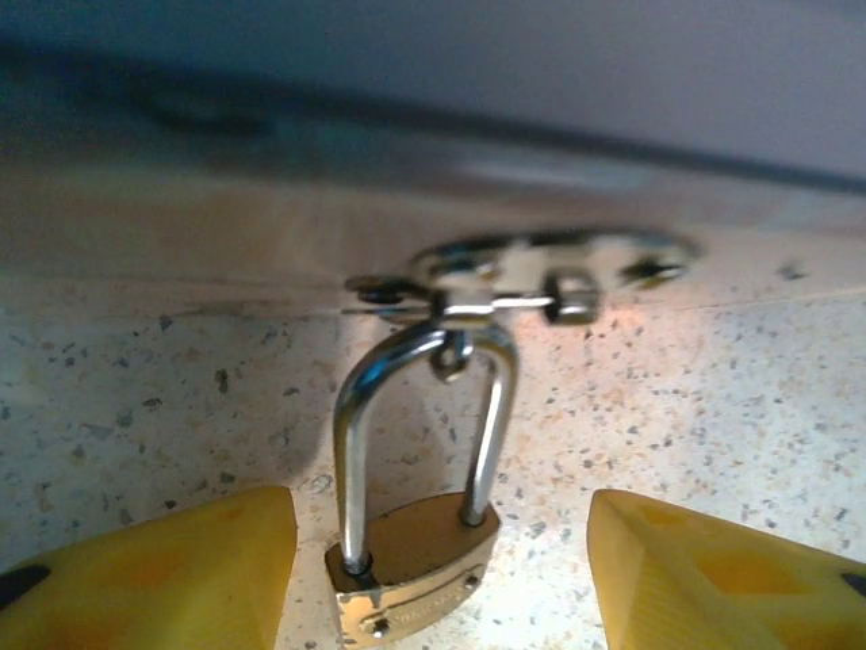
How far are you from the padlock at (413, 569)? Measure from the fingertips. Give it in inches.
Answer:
0.4
